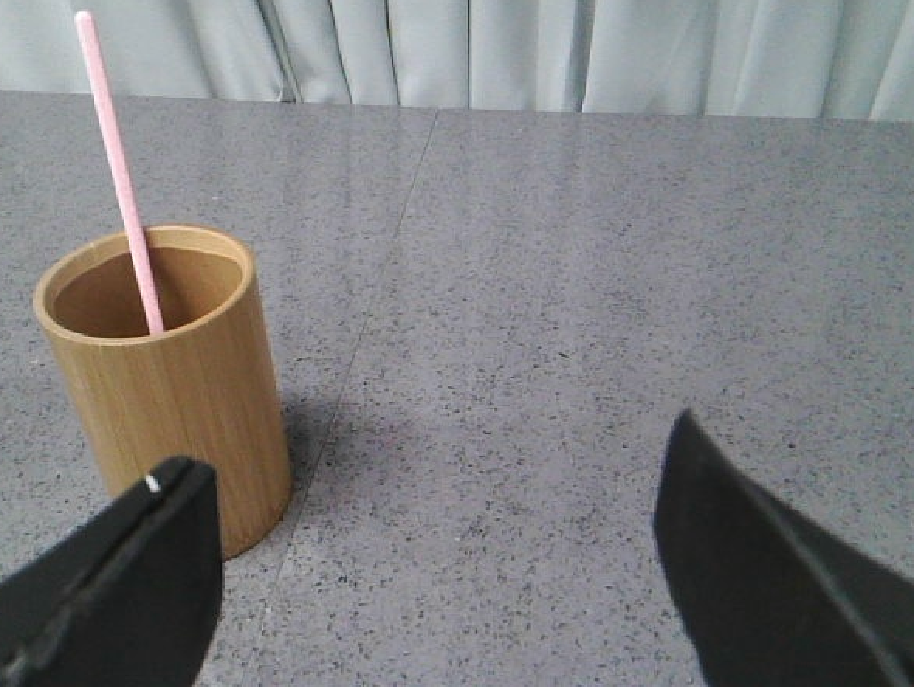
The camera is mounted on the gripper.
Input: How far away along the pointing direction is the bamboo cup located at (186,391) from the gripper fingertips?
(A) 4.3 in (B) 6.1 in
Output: B
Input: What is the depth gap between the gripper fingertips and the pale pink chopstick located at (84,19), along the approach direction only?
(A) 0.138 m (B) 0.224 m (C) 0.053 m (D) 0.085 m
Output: B
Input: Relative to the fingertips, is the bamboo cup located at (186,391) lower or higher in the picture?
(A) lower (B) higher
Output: B
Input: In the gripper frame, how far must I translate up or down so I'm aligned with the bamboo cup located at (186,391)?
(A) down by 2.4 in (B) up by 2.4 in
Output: A
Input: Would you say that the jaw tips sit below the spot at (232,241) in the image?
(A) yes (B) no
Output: A
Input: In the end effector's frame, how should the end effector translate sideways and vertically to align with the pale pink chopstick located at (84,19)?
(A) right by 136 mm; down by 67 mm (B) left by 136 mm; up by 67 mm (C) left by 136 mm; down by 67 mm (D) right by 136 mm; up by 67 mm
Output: B
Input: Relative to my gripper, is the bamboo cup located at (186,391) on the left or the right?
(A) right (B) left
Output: B
